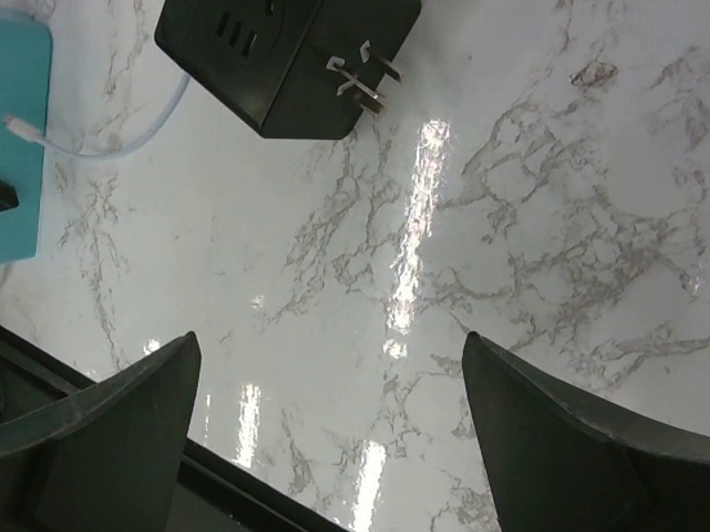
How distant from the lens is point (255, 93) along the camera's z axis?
0.159 metres

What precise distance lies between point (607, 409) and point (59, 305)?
36.3 cm

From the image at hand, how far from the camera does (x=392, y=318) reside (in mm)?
220

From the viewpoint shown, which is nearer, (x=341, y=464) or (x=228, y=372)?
(x=341, y=464)

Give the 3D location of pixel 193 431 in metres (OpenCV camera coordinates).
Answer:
(-0.100, 0.102, 0.303)

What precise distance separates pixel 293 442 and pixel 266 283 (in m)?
0.087

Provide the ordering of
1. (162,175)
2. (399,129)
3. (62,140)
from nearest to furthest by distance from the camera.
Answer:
(399,129)
(162,175)
(62,140)

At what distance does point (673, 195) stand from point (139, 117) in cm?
25.1

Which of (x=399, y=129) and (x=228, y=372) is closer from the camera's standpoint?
(x=399, y=129)

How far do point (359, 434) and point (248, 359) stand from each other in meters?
0.072

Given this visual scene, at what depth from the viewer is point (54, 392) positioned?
37.8 centimetres

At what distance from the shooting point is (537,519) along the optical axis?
0.315 feet

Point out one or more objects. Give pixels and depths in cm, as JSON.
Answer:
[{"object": "black cube socket", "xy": [288, 39], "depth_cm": 15.0}]

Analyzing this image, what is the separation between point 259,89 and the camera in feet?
0.519

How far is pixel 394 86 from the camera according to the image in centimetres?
19.9

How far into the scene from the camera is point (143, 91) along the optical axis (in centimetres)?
26.6

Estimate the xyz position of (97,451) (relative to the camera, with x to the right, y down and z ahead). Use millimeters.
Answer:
(-45, 32, 85)

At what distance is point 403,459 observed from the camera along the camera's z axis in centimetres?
23.2
